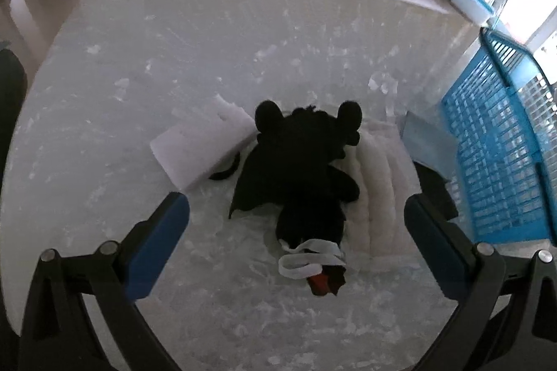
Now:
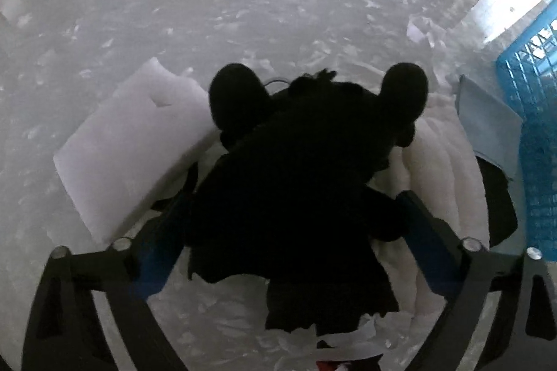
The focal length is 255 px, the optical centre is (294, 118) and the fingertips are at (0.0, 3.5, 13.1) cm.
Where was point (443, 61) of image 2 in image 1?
[393, 101]
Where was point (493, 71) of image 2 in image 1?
[439, 106]
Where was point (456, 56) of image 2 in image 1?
[405, 97]
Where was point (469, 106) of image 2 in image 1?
[411, 130]
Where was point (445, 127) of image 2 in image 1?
[388, 141]
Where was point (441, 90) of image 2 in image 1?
[388, 120]
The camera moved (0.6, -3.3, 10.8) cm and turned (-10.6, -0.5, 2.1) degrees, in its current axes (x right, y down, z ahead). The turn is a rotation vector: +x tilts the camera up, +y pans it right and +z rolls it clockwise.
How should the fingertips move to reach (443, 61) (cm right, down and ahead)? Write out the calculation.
In image 1: (393, 101)
Lens distortion: too large to triangulate
Depth by eye ≈ 16.6 cm
Right of the camera ≈ 11.3 cm
Down from the camera ≈ -4.3 cm
Offset = (right, down, depth) − fingertips = (11.3, -4.3, 16.6) − (0.0, 3.5, 13.1) = (11.3, -7.8, 3.5) cm
Between the fingers? no
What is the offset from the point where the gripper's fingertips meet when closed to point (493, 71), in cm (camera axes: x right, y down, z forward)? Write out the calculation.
In image 1: (439, 106)
Lens distortion: too large to triangulate
Depth by eye ≈ 17.8 cm
Right of the camera ≈ 18.3 cm
Down from the camera ≈ -4.4 cm
Offset = (right, down, depth) − fingertips = (18.3, -4.4, 17.8) − (0.0, 3.5, 13.1) = (18.3, -7.9, 4.7) cm
Between the fingers? no
